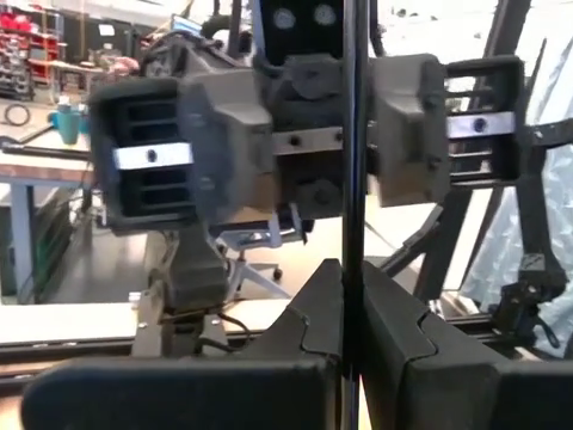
Input: Could you estimate how far the spot at pixel x=171, y=196 is from the camera?
A. 0.320 metres
B. 0.096 metres
C. 0.176 metres
Output: C
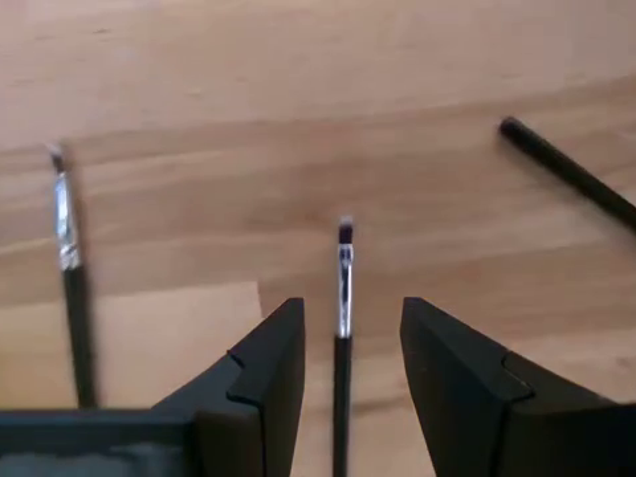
Input: Could you estimate how far the thin dark paintbrush @ x=343, y=298 is from the camera?
A. 0.240 metres
B. 0.638 metres
C. 0.147 metres
D. 0.391 metres
Output: C
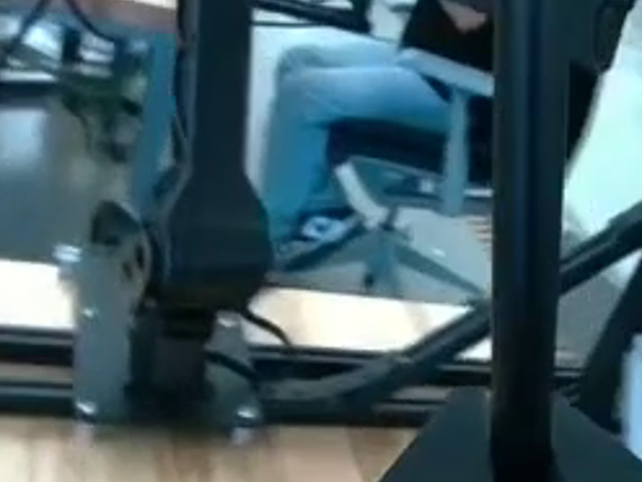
Input: Could you estimate how far the spot at pixel x=317, y=441 is from the camera?
A. 0.626 metres
B. 0.439 metres
Output: A
